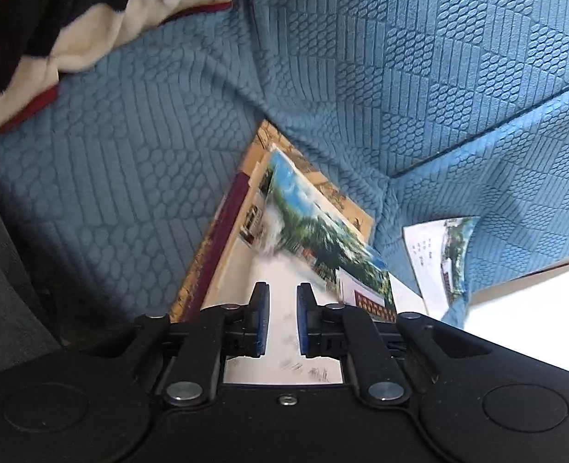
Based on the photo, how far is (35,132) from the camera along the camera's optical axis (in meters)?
0.19

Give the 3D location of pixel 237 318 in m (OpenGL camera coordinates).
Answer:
(-0.014, -0.027, -0.103)

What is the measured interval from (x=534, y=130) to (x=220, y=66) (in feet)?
1.38

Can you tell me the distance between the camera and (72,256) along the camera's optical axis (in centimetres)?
19.4

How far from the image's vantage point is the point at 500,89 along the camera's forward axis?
372 mm

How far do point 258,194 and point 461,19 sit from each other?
1.122ft

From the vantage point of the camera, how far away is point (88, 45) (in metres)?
0.20

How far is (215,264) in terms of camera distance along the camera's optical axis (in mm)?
243

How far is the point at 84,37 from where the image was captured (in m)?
0.19

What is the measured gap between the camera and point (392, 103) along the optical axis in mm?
444

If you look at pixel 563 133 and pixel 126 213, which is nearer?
pixel 126 213

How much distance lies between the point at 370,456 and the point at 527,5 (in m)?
0.49

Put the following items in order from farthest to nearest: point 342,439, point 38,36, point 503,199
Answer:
point 503,199 > point 38,36 > point 342,439

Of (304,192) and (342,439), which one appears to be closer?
(342,439)

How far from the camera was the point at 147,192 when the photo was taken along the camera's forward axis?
0.817 ft

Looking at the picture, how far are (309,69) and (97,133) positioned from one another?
297mm

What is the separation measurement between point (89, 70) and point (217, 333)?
0.821 ft

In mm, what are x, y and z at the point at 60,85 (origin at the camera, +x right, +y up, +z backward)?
(-171, 108, -205)

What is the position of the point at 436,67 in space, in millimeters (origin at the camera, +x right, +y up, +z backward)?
(202, 213, -388)

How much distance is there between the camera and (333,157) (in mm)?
410

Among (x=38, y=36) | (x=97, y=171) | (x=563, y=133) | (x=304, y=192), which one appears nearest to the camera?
(x=38, y=36)

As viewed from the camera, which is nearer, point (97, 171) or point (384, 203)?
point (97, 171)

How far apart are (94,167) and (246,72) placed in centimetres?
22.0
